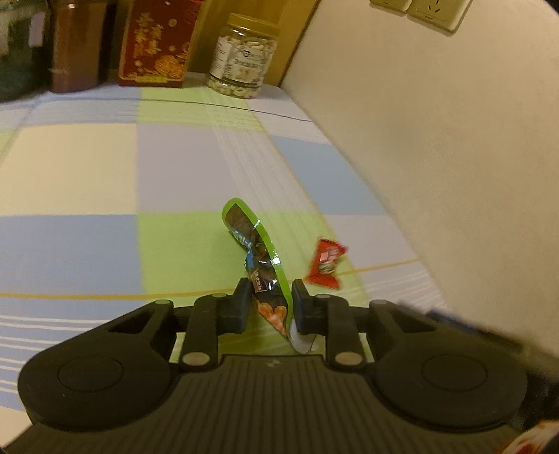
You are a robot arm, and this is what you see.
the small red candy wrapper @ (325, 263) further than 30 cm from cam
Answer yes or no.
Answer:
no
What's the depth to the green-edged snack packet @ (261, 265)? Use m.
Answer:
I'd estimate 0.150 m.
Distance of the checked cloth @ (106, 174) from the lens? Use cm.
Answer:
19.8 cm or so.
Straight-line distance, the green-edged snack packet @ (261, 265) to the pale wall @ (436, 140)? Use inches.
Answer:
About 10.1 in, straight-line.
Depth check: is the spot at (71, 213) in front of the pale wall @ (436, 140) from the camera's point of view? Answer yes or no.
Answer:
yes
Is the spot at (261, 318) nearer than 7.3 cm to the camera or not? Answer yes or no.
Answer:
no
